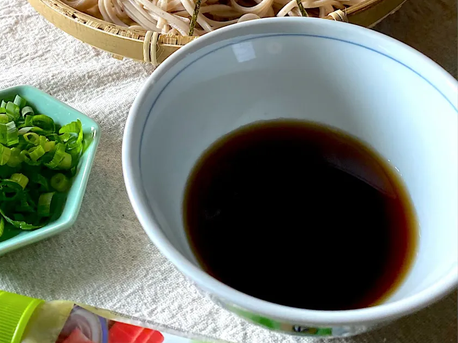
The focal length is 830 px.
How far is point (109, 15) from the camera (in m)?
0.396
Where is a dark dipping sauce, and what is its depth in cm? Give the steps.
Position in the image: (300, 217)
Endpoints: (188, 183), (413, 251)
Span in pixels = √((413 - 188)² + (251 - 183)²) = 235 px
Real span ≈ 8.5 cm
Depth = focal length · real span / span in pixels = 830 · 8.5 / 235 = 30.0 cm
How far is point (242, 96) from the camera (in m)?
0.315
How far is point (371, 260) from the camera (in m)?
0.289
